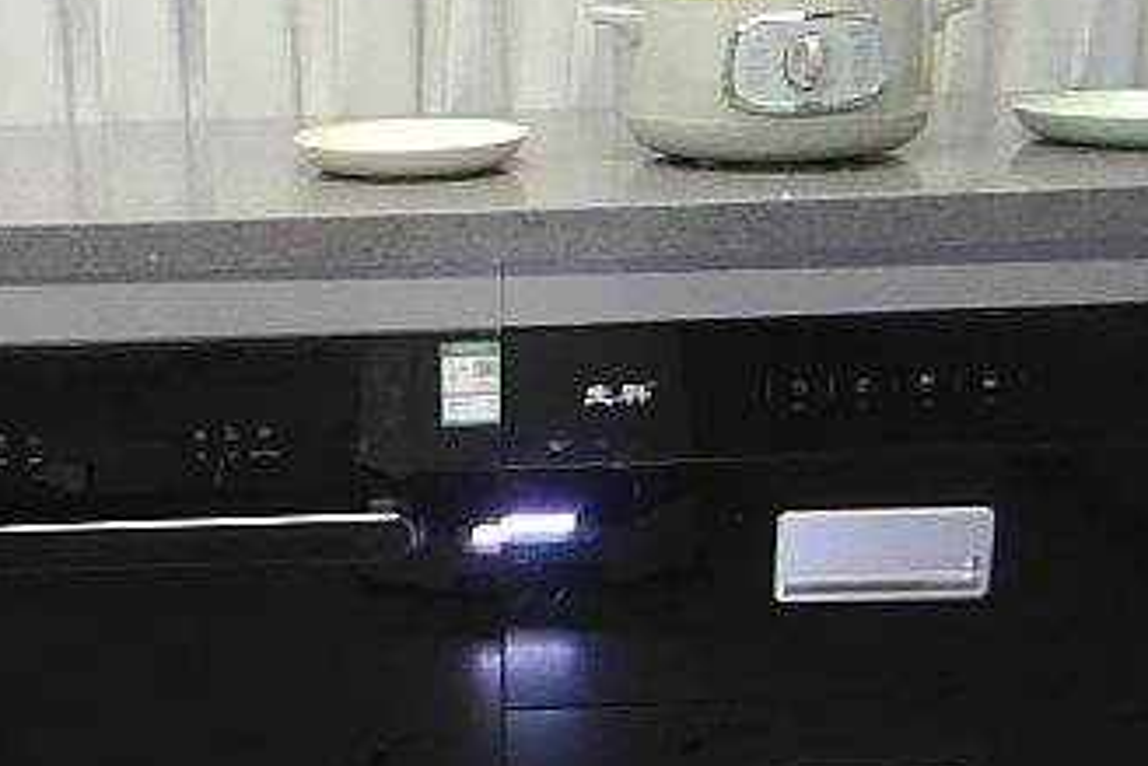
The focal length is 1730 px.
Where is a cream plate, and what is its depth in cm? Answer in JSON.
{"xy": [397, 155], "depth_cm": 136.3}
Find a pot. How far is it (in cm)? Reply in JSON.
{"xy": [740, 78], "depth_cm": 132.5}
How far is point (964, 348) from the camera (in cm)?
129.2
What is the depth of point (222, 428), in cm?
130.7
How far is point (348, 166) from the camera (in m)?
1.38
